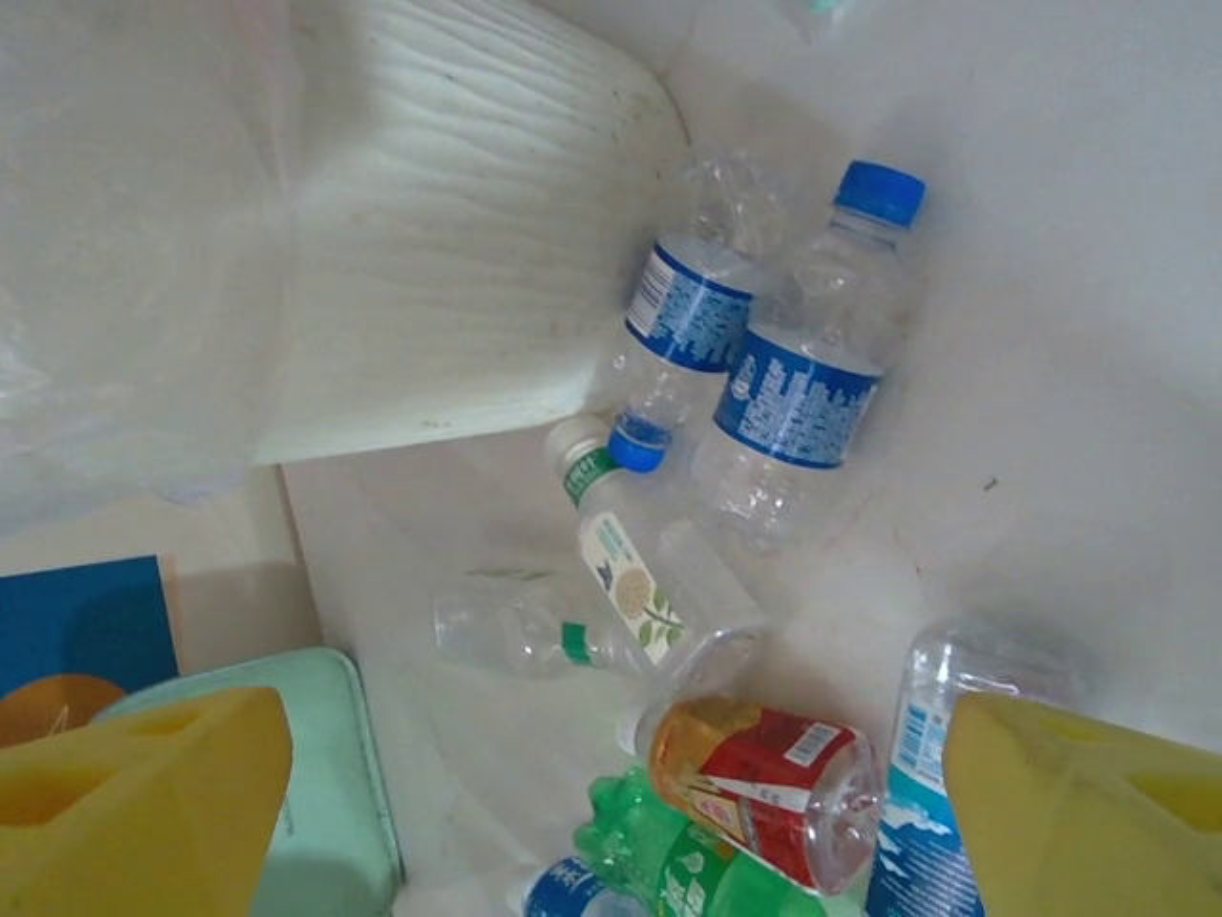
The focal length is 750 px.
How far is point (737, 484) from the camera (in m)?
0.308
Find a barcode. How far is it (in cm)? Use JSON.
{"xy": [816, 736], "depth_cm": 31.2}
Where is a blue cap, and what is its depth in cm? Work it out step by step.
Location: (881, 191)
Edges: (843, 180), (919, 204)
Size in the image = √((919 - 843)² + (204 - 180)²) = 80 px
Physical size ≈ 2.9 cm
Distance = focal length · physical size / size in the image = 750 · 2.9 / 80 = 27.2 cm
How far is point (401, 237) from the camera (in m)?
0.267
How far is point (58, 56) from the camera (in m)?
0.181
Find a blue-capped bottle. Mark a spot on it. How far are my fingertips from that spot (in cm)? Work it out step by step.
Where the fingertips would meet: pixel (618, 727), depth ≈ 9.4 cm
Blue-capped bottle: pixel (825, 333), depth ≈ 27.4 cm
Forward = object depth - fingertip depth = 27.4 - 9.4 = 18.0 cm
Right of the fingertips ≈ 7.9 cm
Down from the fingertips ≈ -8.0 cm
Straight-line distance = √(forward² + right² + down²) = √(18.0² + 7.9² + (-8.0)²) = 21.2 cm
